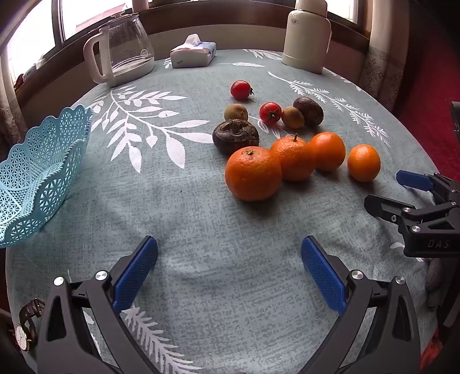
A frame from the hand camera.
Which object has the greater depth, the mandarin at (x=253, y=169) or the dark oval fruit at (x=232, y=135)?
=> the dark oval fruit
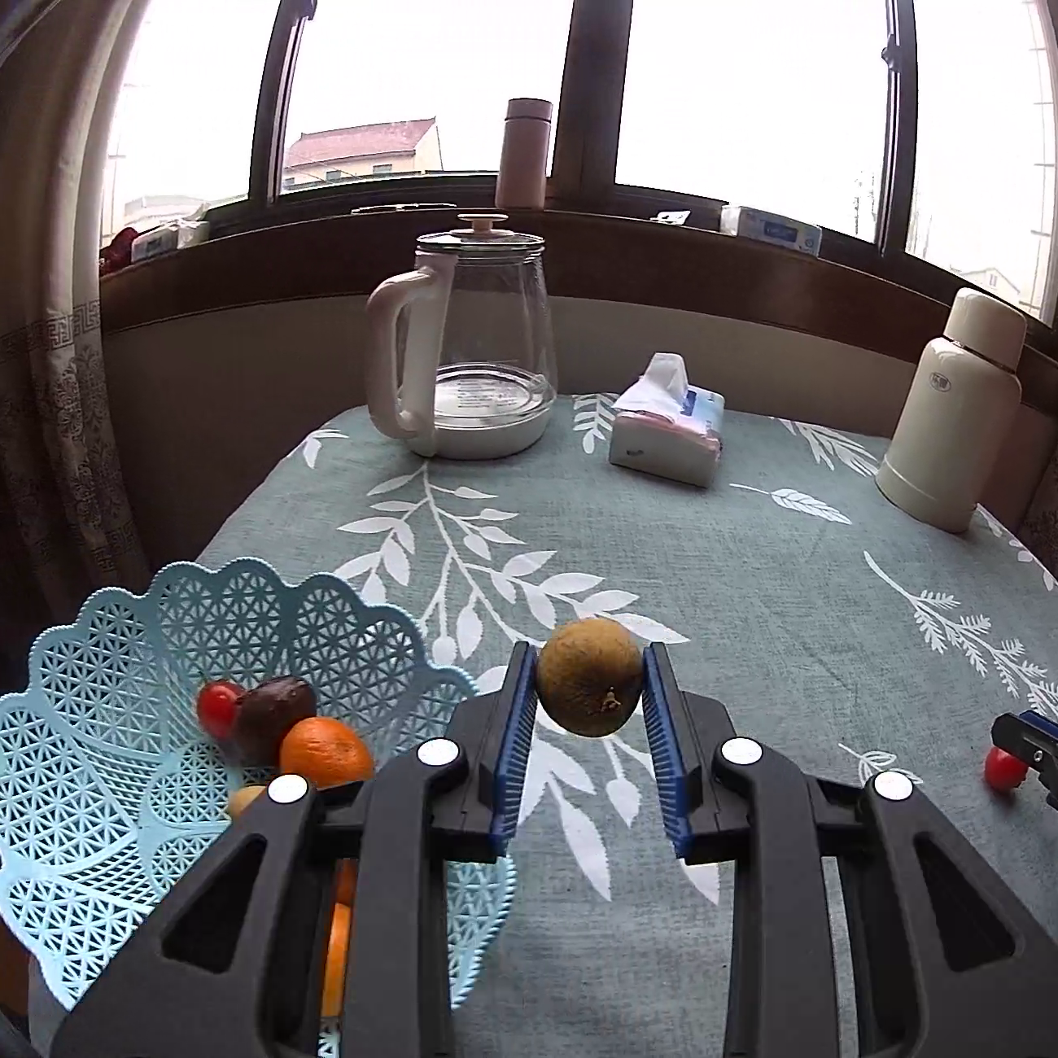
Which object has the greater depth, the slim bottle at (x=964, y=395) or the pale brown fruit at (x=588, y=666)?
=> the slim bottle
